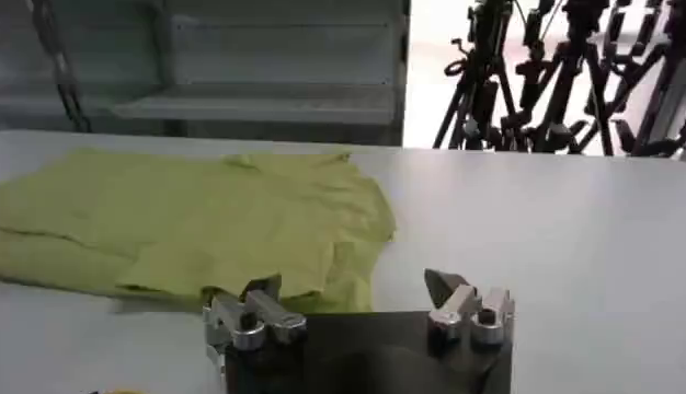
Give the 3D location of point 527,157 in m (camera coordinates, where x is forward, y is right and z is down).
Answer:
(0.539, 0.276, -0.060)

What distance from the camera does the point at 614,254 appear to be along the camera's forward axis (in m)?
0.321

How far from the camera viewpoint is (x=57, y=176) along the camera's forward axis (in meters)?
0.498

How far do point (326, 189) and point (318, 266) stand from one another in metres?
0.154

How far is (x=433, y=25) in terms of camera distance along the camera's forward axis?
4.163 ft

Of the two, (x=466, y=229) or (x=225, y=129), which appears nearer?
(x=466, y=229)

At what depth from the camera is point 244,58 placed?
1.388m

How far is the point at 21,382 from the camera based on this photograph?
0.216m

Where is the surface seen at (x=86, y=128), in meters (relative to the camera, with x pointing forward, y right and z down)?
(1.104, -0.780, -0.207)

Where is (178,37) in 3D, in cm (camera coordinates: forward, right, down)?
(139.7, -63.0, -60.7)

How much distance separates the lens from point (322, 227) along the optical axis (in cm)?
36.5

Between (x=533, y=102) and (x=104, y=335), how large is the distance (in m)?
1.175

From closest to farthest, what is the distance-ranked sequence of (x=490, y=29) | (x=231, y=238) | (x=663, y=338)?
(x=663, y=338), (x=231, y=238), (x=490, y=29)

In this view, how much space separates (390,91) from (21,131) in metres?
0.997

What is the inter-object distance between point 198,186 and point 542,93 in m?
1.095

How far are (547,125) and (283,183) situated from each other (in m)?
0.945

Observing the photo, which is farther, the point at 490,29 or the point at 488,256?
the point at 490,29

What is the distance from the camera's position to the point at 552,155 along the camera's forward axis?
1.778ft

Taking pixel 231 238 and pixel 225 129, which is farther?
pixel 225 129

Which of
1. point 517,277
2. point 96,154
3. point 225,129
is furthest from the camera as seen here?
point 225,129

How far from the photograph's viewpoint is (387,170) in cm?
50.3

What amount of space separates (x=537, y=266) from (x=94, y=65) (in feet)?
4.291

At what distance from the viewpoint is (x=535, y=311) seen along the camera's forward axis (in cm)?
26.1
